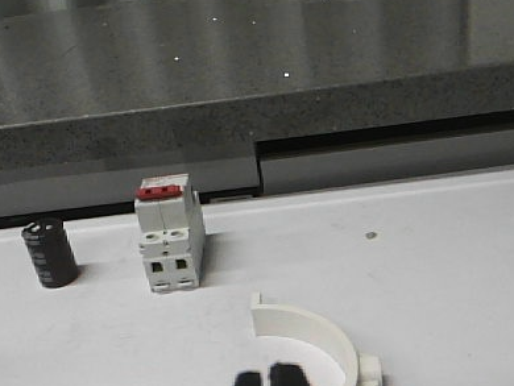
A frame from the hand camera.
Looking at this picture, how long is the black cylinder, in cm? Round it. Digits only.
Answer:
5
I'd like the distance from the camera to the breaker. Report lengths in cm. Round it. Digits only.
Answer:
45
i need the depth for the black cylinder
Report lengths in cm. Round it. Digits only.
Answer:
48
